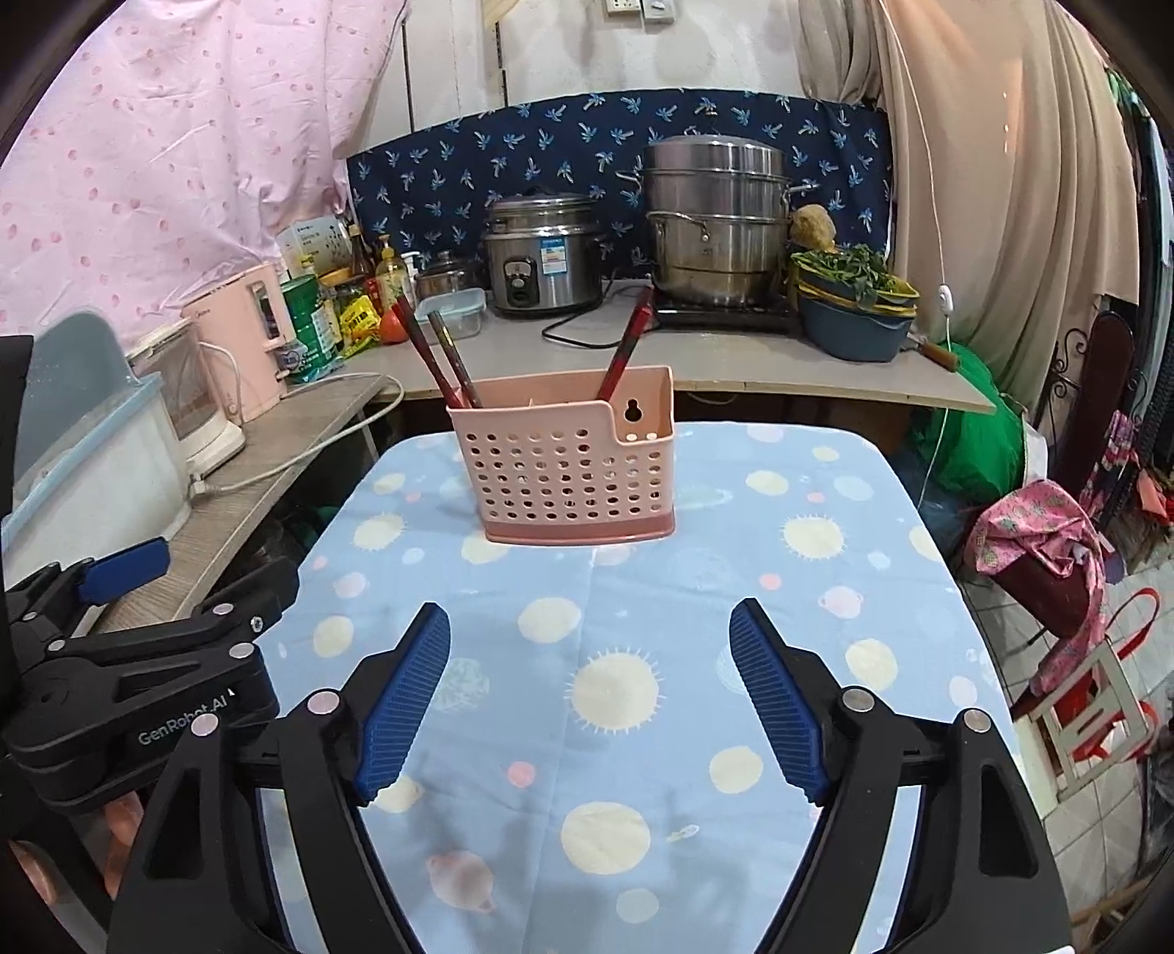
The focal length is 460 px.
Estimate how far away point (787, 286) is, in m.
0.787
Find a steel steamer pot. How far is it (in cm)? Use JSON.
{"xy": [715, 194], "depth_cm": 62.1}
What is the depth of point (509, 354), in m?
0.748
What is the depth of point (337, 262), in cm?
97.6
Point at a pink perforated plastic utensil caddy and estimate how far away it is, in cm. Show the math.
Pixel: (564, 465)
Endpoints: (468, 466), (672, 451)
Size in pixels = sqrt((672 - 468)^2 + (466 - 451)^2) = 205 px
Actual size: about 17.7 cm
Distance = focal length * actual size / size in pixels = 460 * 17.7 / 205 = 39.7 cm
